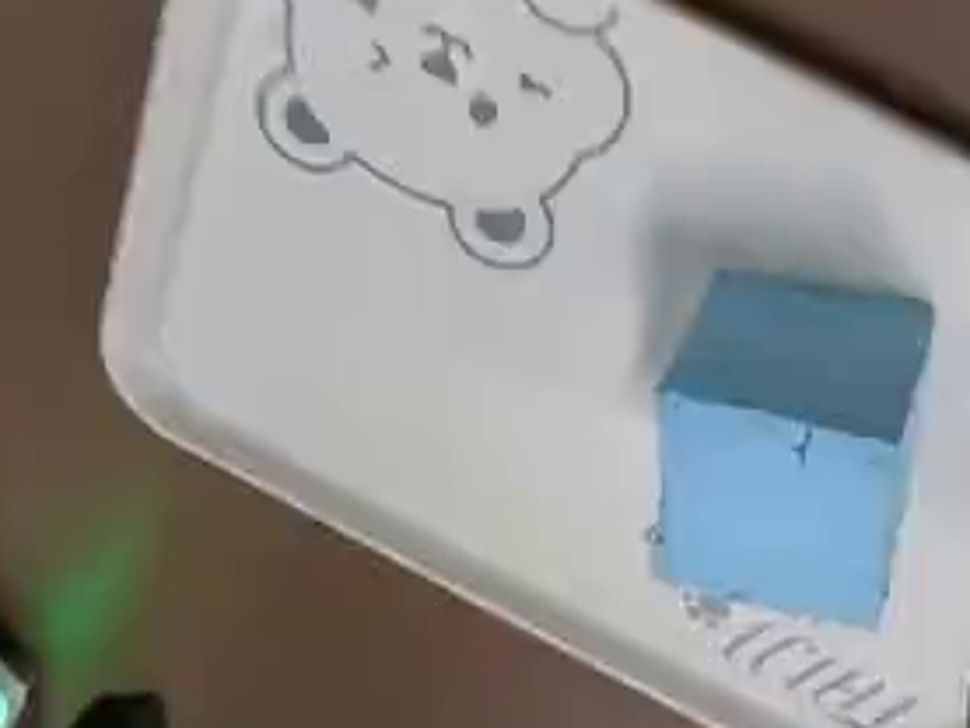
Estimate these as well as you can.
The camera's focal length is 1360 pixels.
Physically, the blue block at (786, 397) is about 8.3 centimetres in length.
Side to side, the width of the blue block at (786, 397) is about 5.9 centimetres.
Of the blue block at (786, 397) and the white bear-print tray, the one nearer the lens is the blue block.
